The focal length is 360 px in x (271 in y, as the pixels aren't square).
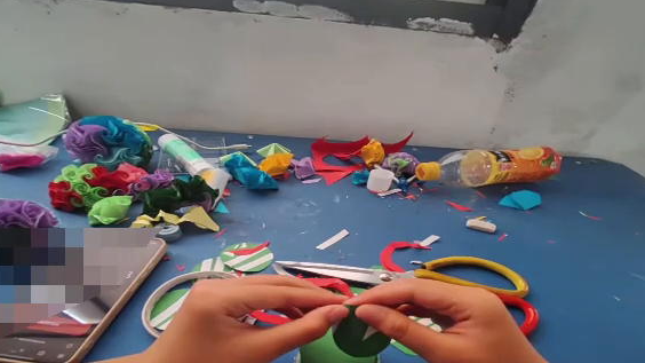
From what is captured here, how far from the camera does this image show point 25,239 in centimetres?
33.0

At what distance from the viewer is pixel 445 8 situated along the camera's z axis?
558 mm

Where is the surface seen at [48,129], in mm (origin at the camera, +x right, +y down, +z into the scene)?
(-412, -98, 590)

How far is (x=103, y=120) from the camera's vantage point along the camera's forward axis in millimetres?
431

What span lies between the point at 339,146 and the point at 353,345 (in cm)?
44.2

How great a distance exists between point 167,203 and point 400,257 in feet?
0.807

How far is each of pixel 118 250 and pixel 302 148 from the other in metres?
0.444

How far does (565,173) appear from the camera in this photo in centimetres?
58.5

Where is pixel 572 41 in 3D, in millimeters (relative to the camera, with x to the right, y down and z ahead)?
(350, -249, 581)

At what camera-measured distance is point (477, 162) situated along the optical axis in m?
0.485

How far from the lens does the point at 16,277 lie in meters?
0.311

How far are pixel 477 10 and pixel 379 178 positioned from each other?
0.326 meters

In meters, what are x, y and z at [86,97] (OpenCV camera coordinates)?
(-0.372, -0.166, 0.633)

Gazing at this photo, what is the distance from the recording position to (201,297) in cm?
16.7

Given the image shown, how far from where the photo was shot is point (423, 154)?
2.063 ft

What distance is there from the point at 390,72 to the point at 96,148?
0.436 metres

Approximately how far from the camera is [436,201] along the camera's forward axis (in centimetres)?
46.7
